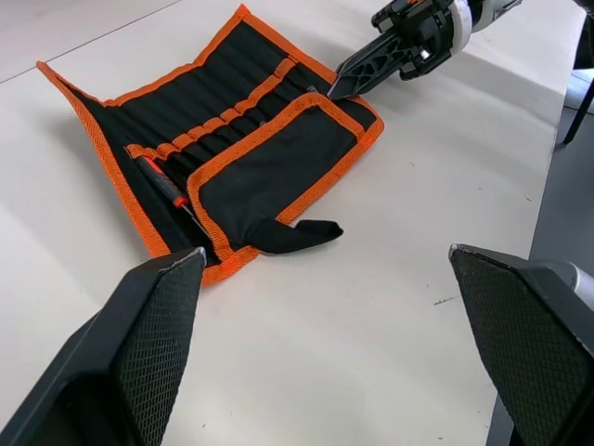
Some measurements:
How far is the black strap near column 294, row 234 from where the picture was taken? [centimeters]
23.3 centimeters.
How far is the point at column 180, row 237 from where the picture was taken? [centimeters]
21.5 centimeters.
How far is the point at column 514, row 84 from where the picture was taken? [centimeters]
38.9 centimeters.
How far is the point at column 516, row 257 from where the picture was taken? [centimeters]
8.4 centimeters.
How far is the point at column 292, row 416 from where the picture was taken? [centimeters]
17.5 centimeters.
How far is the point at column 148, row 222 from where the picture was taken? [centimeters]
21.2 centimeters.
